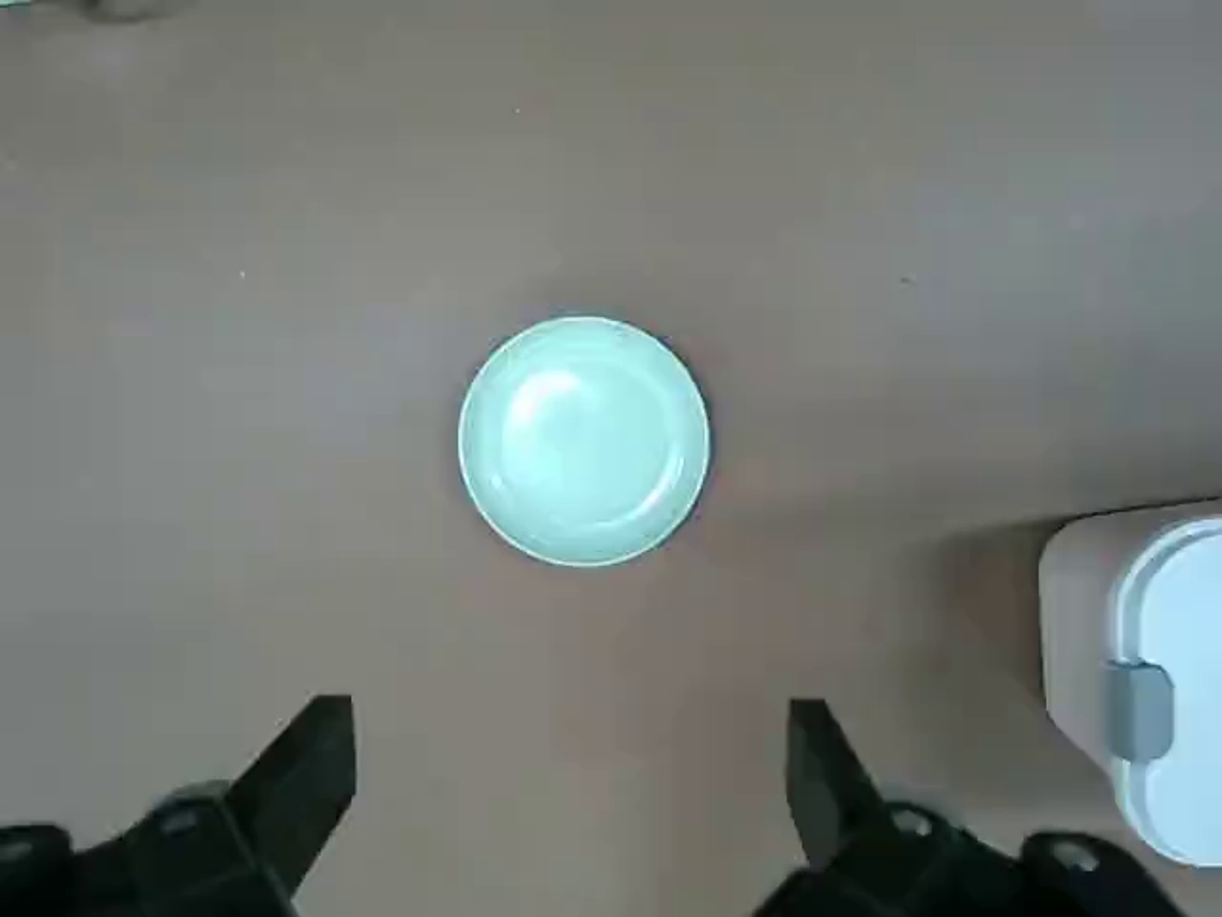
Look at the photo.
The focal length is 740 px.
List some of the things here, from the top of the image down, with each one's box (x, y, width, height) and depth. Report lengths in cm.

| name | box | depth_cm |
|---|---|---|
| light green plate | [458, 317, 252, 250] | 60.4 |
| white plastic container | [1041, 501, 181, 366] | 47.6 |

